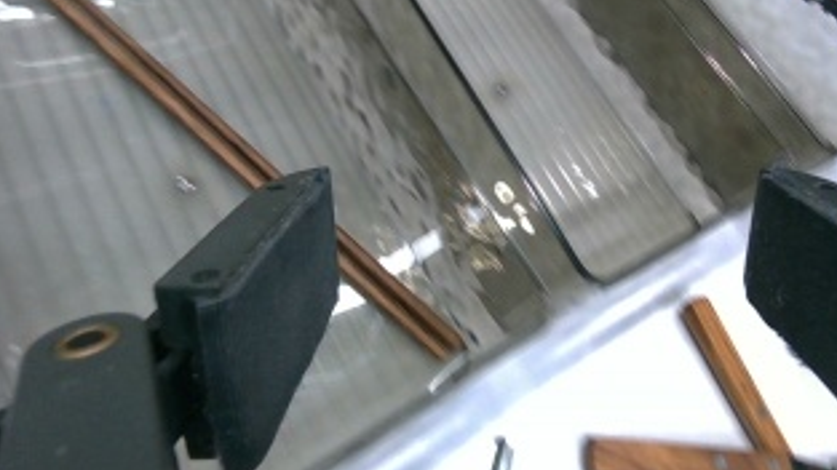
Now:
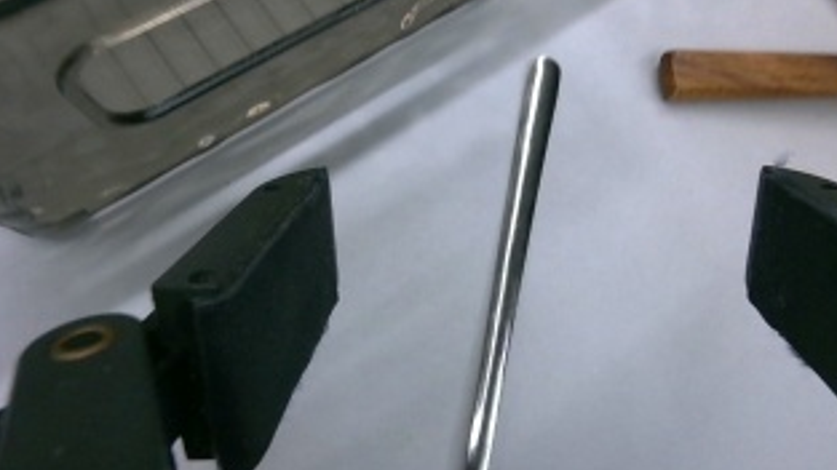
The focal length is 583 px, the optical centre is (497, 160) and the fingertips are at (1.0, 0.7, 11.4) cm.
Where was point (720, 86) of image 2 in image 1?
out of view
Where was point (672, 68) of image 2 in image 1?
[593, 453]
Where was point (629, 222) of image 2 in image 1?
out of view
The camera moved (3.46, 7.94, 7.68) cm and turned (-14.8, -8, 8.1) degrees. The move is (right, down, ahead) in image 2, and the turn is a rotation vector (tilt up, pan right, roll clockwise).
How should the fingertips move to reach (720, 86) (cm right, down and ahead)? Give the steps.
Match in image 1: out of view, so can't triangulate
Estimated depth ≈ 18.2 cm
Right of the camera = (x − centre x) × depth / focal length = (720 − 497) × 18.2 / 583 = 7.0 cm
Down from the camera = (y − centre y) × depth / focal length = (86 − 160) × 18.2 / 583 = -2.3 cm
From the fingertips = (right, down, depth) − fingertips = (7.0, -2.3, 18.2) − (1.0, 0.7, 11.4) = (6.0, -3.0, 6.8) cm
Between the fingers? no
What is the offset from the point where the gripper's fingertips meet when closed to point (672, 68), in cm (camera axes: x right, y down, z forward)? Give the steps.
Match in image 1: (593, 453)
Lens distortion: small
Without the rotation = (593, 453) rotated by (14.8, 8, -8.1) degrees = (696, 269)
Disparity in y = 269 − 68 = 201 px
Pixels from centre = 269 − 160 = 109 px
Depth = (focal length × move down − pixels from centre × move ahead) / disparity = (583 × 7.94 − 109 × 7.68) / 201 = (4629.02 − 837.12) / 201 = 3791.9 / 201 = 18.9 cm
Right of the camera = (x − centre x) × depth / focal length = (672 − 497) × 18.9 / 583 = 5.7 cm
Down from the camera = (y − centre y) × depth / focal length = (68 − 160) × 18.9 / 583 = -3.0 cm
From the fingertips = (right, down, depth) − fingertips = (5.7, -3.0, 18.9) − (1.0, 0.7, 11.4) = (4.7, -3.7, 7.5) cm
Between the fingers? no
